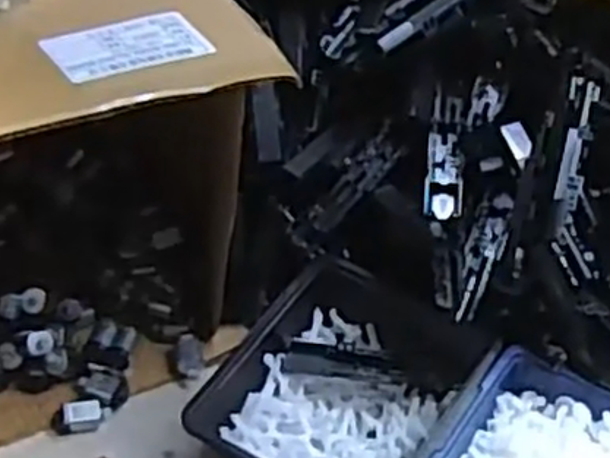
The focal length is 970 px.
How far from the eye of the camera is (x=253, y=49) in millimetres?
585

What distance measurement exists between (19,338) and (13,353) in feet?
0.04

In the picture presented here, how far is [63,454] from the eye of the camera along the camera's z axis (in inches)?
24.76

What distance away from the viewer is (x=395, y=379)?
65.5 centimetres

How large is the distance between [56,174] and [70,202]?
2.8 centimetres

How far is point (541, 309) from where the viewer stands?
609mm

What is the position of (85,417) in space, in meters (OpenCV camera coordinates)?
(-0.143, 0.124, 0.633)

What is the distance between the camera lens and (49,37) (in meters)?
0.57

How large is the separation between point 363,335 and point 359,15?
23.0cm

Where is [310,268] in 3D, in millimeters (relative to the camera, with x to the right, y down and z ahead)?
(5, 28, 671)

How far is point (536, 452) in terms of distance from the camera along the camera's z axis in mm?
586

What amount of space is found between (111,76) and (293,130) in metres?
0.19

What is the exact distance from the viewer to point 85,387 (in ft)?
2.16

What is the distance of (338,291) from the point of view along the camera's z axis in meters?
0.68

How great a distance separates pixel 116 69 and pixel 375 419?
11.00 inches

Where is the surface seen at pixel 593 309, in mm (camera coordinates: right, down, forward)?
(179, 50, 591)

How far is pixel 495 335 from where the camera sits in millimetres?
629

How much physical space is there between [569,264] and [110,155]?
1.298 ft
